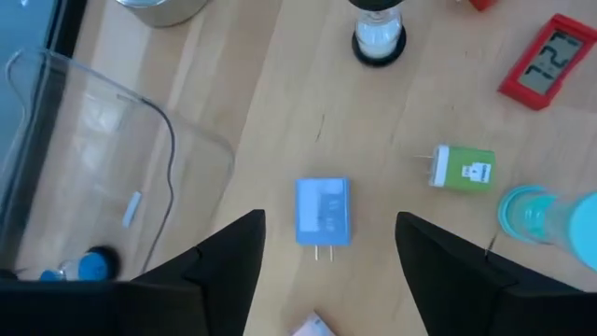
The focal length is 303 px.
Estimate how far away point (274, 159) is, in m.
0.291
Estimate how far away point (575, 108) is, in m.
0.231
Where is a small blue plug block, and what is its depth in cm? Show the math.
Location: (324, 210)
Edge pixels: (322, 178), (322, 245)
Size in the image = 245 − 178 = 67 px
Physical size ≈ 5.6 cm
Distance = focal length × physical size ÷ size in the image = 303 × 5.6 ÷ 67 = 25.3 cm
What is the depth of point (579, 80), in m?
0.232
